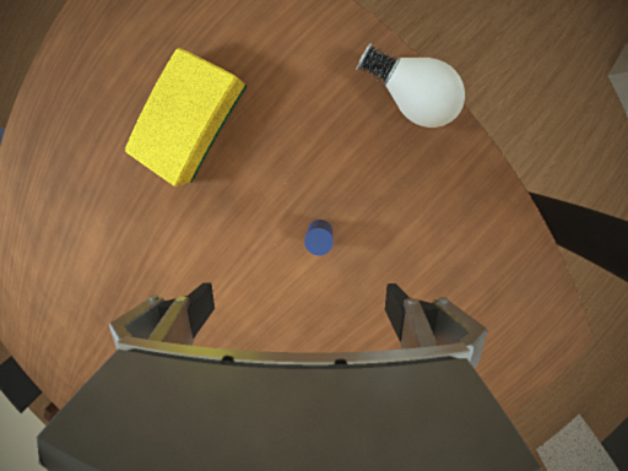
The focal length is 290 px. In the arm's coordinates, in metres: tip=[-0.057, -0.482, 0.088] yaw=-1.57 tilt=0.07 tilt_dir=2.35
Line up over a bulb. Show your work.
Bulb: pixel (418, 86)
Going straight down, the gripper lands at: (309, 248)
Gap right in the image ≈ 0.079 m
Gap up in the image ≈ 0.125 m
Image right, in the arm's axes = (cos(yaw), sin(yaw)) = (cos(-1.57), sin(-1.57)) = (0.001, -1.000)
Image up, in the arm's axes = (-sin(yaw), cos(yaw)) = (1.000, 0.001)
Move = gap right × image right + gap up × image up = 0.079 × (0.001, -1.000) + 0.125 × (1.000, 0.001) = (0.125, -0.079) m
Goal = tip + move = (-0.057, -0.482) + (0.125, -0.079) = (0.068, -0.561) m
Length of the move = √(0.125² + (-0.079)²) = 0.148 m
Already lined up (within 0.02 m)? 0.148 ≥ 0.02, so no
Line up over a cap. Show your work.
Cap: pixel (319, 237)
Going straight down, the gripper lands at: (309, 248)
Gap right in the image ≈ 0.008 m
Gap up in the image ≈ 0.009 m
Image right, in the arm's axes = (cos(yaw), sin(yaw)) = (cos(-1.57), sin(-1.57)) = (0.001, -1.000)
Image up, in the arm's axes = (-sin(yaw), cos(yaw)) = (1.000, 0.001)
Move = gap right × image right + gap up × image up = 0.008 × (0.001, -1.000) + 0.009 × (1.000, 0.001) = (0.009, -0.008) m
Goal = tip + move = (-0.057, -0.482) + (0.009, -0.008) = (-0.048, -0.490) m
Length of the move = √(0.009² + (-0.008)²) = 0.012 m
Already lined up (within 0.02 m)? 0.012 < 0.02, so yes
